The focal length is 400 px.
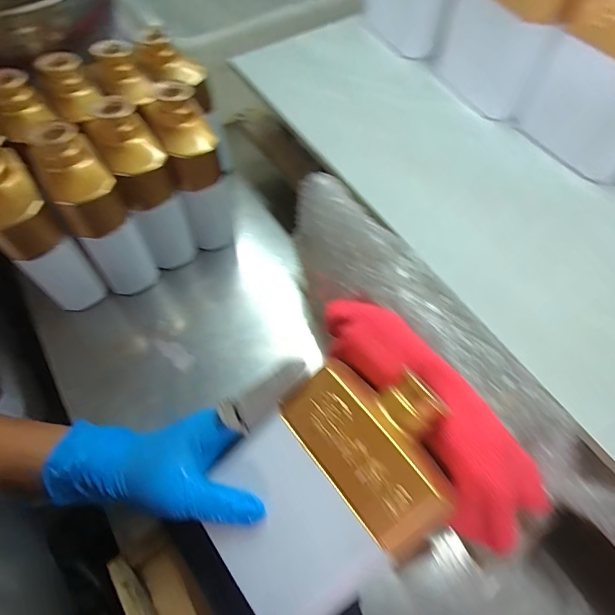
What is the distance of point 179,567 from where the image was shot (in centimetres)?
30.3

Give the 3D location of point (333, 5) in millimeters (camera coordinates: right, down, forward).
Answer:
(37, -430, 567)

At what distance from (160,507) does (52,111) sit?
1.425 ft

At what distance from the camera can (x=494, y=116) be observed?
1.437 feet

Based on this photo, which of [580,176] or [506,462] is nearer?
[506,462]

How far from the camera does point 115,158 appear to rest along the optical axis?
1.234ft

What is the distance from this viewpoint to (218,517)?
0.801ft

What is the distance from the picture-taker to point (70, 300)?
43.4 cm

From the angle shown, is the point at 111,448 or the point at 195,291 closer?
the point at 111,448

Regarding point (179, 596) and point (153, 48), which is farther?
point (153, 48)

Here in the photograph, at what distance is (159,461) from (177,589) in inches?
4.50

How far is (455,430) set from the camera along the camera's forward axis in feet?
0.782

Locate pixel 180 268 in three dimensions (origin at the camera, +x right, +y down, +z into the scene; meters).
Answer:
(-0.153, -0.047, 0.480)

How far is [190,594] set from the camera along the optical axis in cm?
29.5

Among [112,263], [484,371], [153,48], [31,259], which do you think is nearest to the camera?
[484,371]

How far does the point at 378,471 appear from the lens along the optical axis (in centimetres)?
22.4

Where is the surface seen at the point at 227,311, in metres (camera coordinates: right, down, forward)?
(-0.090, 0.005, 0.448)

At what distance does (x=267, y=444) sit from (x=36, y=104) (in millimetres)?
434

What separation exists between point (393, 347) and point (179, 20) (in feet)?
3.140

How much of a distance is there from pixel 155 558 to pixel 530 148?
515 millimetres

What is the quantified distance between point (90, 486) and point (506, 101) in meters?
0.520

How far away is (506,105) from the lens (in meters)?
0.426

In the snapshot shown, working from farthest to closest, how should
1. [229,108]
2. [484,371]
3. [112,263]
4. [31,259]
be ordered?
[229,108]
[112,263]
[31,259]
[484,371]
